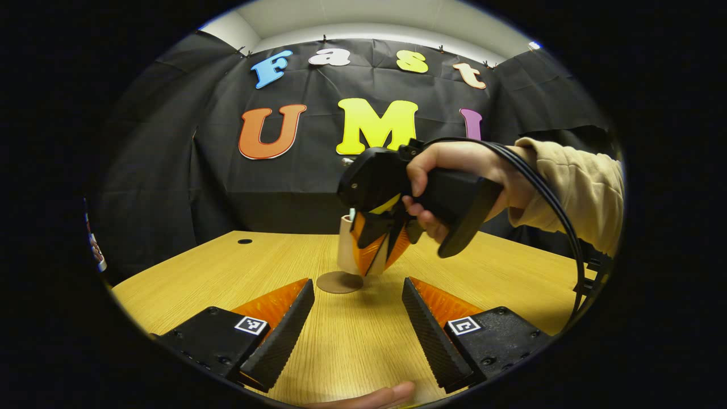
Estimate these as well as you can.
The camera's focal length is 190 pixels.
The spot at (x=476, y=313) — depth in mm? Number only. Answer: 78
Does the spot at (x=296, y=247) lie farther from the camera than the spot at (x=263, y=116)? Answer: no
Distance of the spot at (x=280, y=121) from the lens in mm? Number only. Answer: 599
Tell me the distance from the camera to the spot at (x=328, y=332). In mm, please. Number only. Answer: 173
